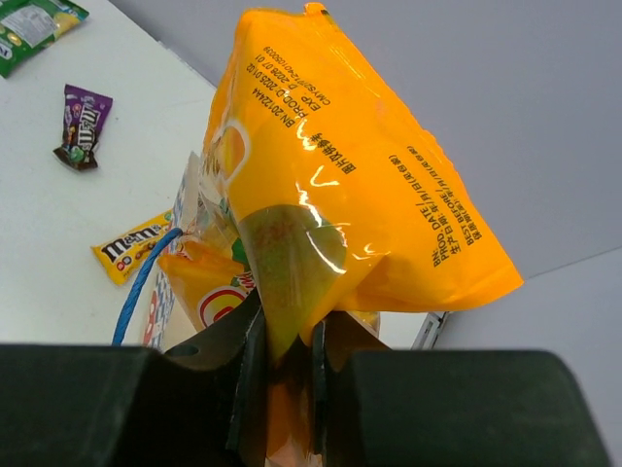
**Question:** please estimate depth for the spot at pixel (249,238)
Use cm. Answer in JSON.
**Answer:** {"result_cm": 10.5}

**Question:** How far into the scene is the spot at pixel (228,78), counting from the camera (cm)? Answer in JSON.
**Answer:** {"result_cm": 12.6}

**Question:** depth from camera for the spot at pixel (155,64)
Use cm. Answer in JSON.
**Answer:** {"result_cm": 65.1}

